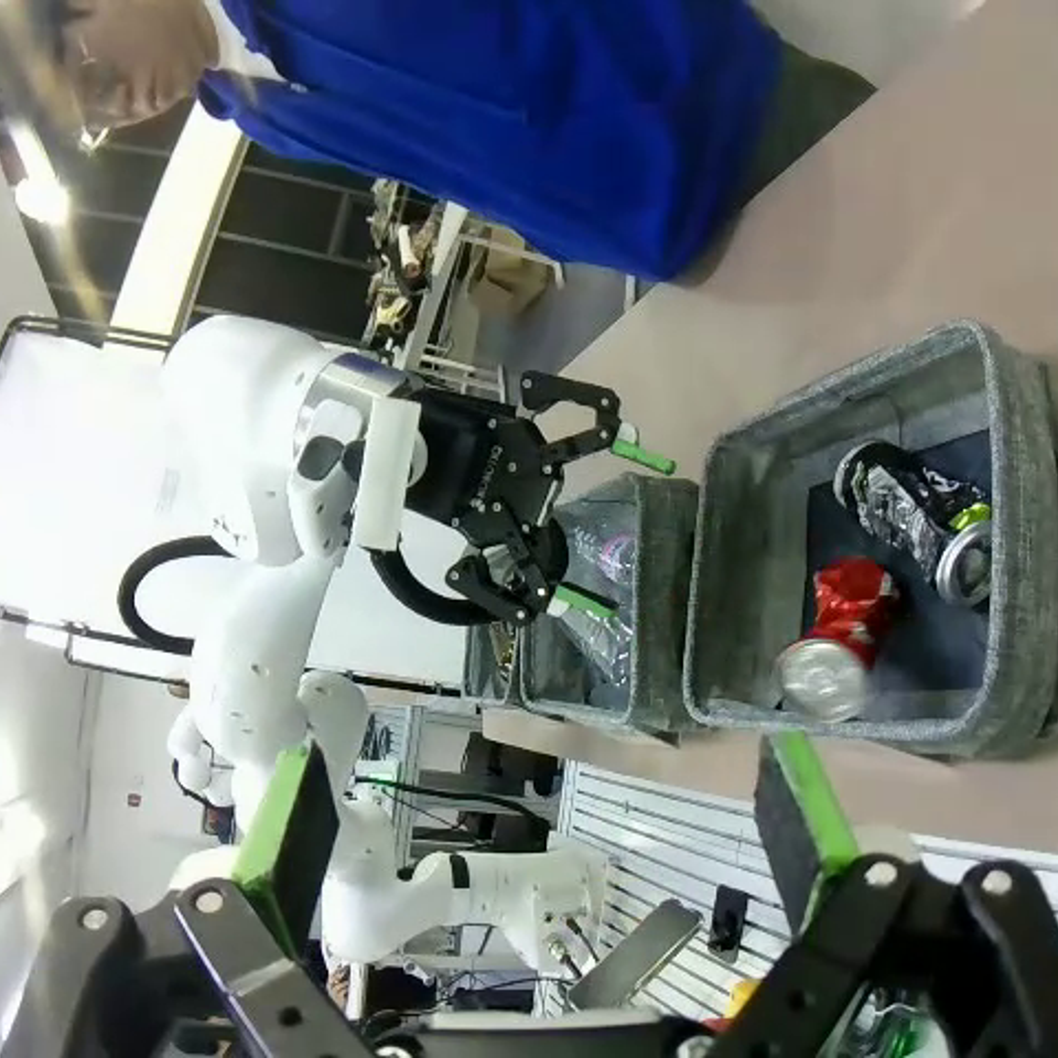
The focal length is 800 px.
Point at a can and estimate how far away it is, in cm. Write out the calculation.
Location: (823, 671)
Edge pixels: (809, 714), (863, 557)
Span in the image = √((863 − 809)² + (714 − 557)²) = 166 px
Physical span ≈ 10.8 cm
Depth = focal length × physical span ÷ span in the image = 800 × 10.8 ÷ 166 = 52.0 cm
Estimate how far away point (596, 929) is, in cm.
107.2
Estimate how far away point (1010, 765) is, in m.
0.382
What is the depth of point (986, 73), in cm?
45.0
